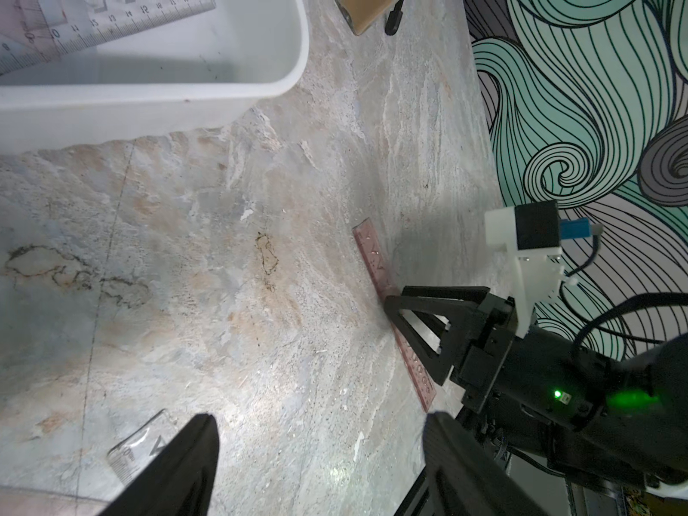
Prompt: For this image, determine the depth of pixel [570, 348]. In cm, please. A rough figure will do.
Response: Pixel [570, 348] sits about 23 centimetres away.

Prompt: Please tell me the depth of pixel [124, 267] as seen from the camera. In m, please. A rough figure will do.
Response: 0.14 metres.

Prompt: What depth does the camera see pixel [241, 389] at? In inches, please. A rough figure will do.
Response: It's 7 inches away.

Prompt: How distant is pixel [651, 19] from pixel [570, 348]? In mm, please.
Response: 525 millimetres

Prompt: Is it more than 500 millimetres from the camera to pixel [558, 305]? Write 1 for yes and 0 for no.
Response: 1

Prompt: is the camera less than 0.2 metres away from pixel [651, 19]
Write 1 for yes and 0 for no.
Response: 0

